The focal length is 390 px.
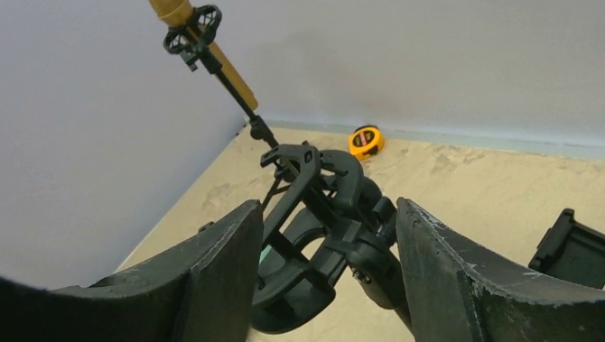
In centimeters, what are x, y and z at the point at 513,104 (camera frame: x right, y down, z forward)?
(27.3, -8.6, 48.5)

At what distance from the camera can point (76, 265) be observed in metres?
0.802

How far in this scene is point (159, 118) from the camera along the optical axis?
0.864 m

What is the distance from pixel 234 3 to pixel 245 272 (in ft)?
2.125

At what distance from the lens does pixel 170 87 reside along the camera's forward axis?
866 mm

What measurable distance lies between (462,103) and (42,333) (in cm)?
56.3

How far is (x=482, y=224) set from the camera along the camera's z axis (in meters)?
0.453

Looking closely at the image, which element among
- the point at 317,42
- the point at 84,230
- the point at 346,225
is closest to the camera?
the point at 346,225

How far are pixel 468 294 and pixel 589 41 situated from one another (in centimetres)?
42.2

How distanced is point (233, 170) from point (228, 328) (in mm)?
734

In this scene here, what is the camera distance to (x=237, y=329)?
108 millimetres

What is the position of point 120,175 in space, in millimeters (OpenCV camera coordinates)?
(-371, 9, 831)

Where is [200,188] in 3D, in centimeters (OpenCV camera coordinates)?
(-21.3, 3.5, 84.1)

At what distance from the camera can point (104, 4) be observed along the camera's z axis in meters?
0.755

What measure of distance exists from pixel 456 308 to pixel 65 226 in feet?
2.799

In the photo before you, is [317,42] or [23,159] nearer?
[317,42]

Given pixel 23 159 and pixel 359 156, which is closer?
pixel 359 156

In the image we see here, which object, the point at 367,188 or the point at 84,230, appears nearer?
the point at 367,188

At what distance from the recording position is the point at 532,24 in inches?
15.43

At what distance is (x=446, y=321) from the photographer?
8.5 cm

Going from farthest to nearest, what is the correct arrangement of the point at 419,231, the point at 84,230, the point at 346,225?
the point at 84,230, the point at 346,225, the point at 419,231

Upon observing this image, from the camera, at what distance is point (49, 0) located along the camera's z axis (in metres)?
0.700

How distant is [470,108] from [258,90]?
472 mm
